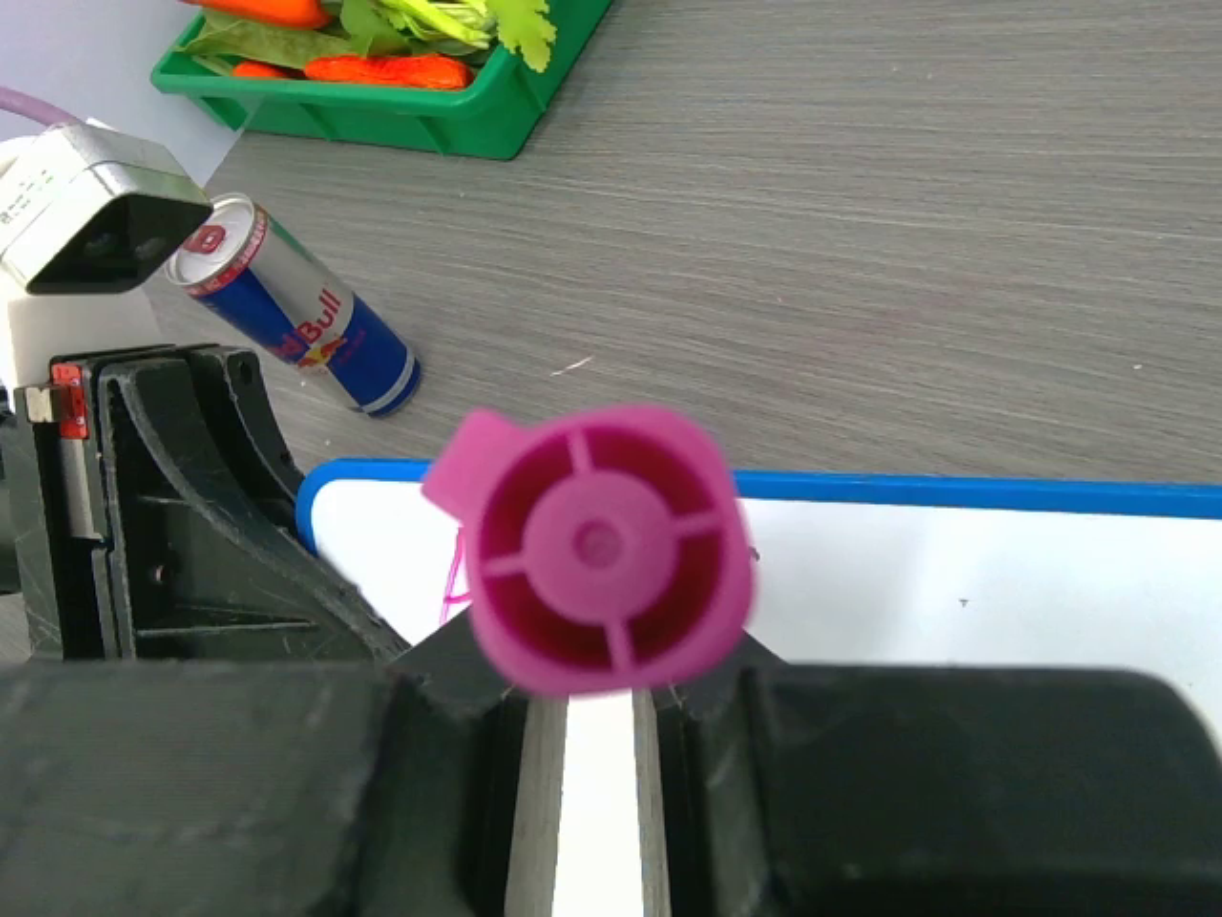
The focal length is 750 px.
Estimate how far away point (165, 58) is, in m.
0.604
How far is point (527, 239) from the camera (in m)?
0.450
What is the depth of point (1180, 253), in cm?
30.9
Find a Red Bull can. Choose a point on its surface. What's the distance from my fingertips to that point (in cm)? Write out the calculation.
Where the fingertips would meet: at (599, 548), depth ≈ 14.9 cm
Red Bull can: at (239, 266), depth ≈ 32.4 cm
Ahead = object depth - fingertip depth = 32.4 - 14.9 = 17.5 cm
Right of the fingertips ≈ -16.1 cm
Down from the fingertips ≈ -10.1 cm
Total distance = √(ahead² + right² + down²) = √(17.5² + (-16.1)² + (-10.1)²) = 25.8 cm
